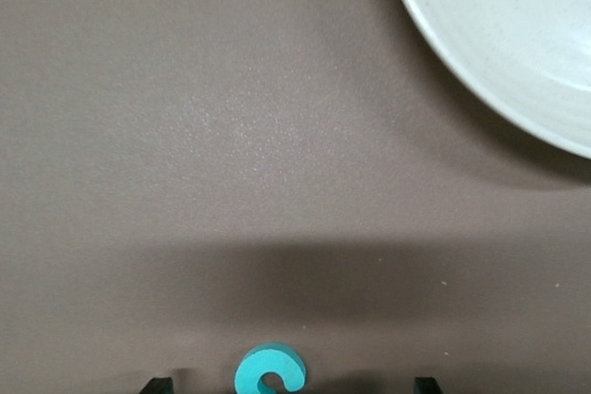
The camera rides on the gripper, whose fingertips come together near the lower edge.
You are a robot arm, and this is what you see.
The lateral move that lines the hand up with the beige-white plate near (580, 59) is 105 mm to the right.
